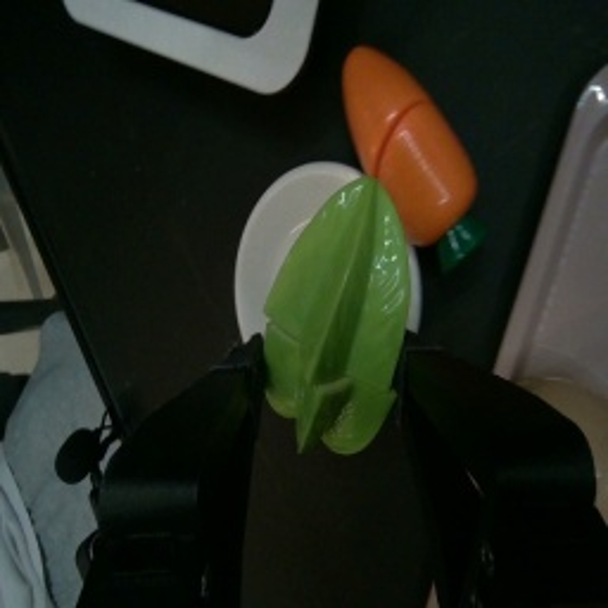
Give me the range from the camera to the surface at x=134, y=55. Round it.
It's 29cm away.
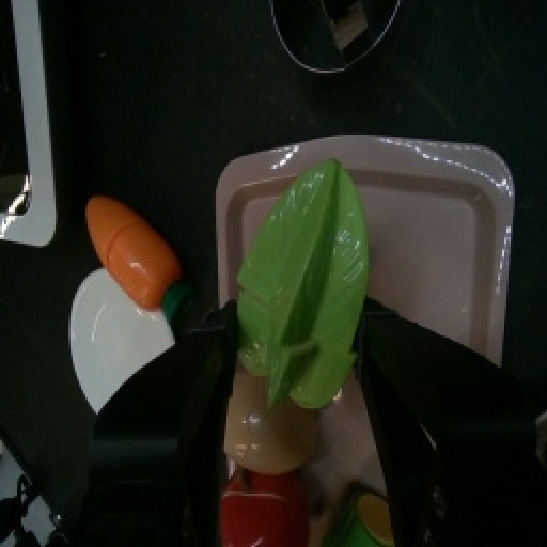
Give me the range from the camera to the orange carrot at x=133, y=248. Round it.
It's 21cm away.
